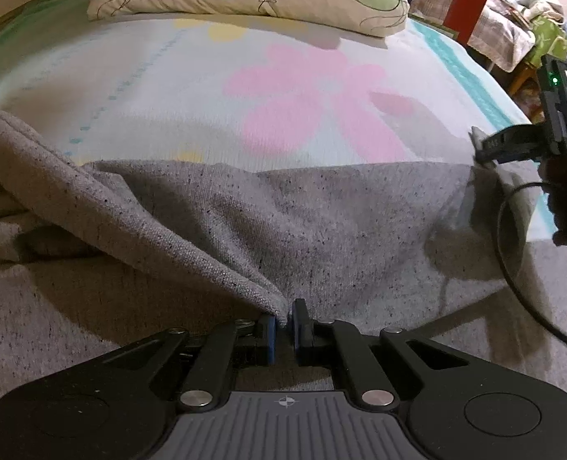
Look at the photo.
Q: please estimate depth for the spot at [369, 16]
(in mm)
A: 471 mm
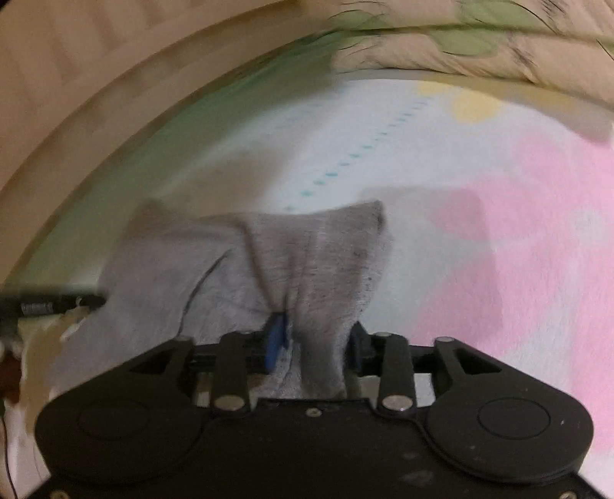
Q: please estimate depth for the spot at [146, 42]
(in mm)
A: 452 mm
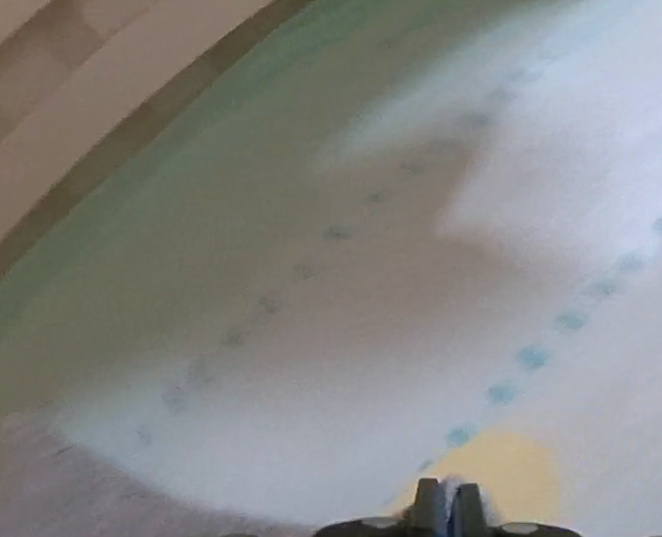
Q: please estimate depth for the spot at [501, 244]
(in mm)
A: 264 mm
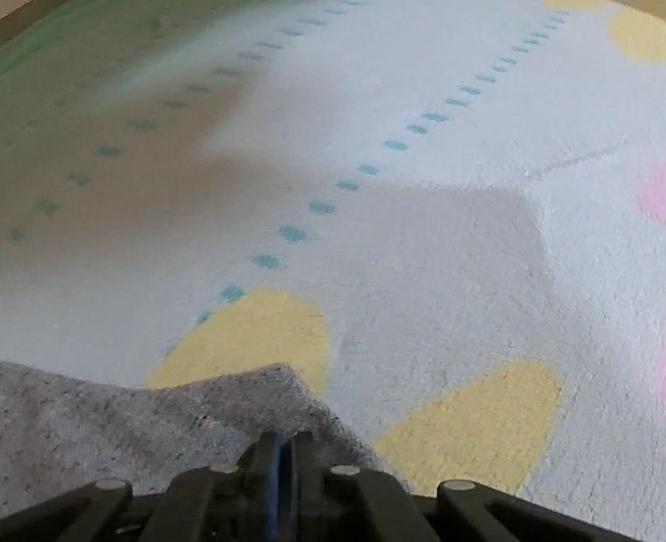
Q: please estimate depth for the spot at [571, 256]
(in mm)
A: 196 mm
